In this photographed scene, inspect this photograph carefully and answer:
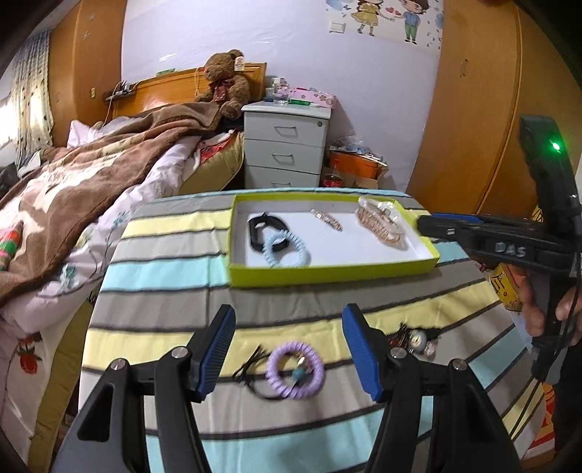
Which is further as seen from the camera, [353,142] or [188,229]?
[353,142]

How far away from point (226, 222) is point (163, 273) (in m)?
0.121

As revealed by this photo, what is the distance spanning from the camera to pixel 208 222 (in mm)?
319

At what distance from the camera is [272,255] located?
257 mm

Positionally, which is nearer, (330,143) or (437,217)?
(437,217)

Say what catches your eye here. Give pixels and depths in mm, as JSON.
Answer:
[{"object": "teddy bear", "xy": [226, 81], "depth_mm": 905}]

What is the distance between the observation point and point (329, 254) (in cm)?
28.9

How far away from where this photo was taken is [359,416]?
146mm

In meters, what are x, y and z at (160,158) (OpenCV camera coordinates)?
(-0.420, -0.302, 0.608)

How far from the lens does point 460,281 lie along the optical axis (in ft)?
0.894

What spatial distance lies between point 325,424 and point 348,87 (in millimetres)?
1503

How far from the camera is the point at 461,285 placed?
0.873 ft

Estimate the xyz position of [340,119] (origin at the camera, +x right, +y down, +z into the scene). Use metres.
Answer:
(0.332, -0.825, 1.207)

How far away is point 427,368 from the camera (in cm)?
6.6

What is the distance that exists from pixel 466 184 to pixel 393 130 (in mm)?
730

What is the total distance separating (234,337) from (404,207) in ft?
1.327

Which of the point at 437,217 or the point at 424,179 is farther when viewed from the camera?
the point at 424,179

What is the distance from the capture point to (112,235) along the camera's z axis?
390 millimetres
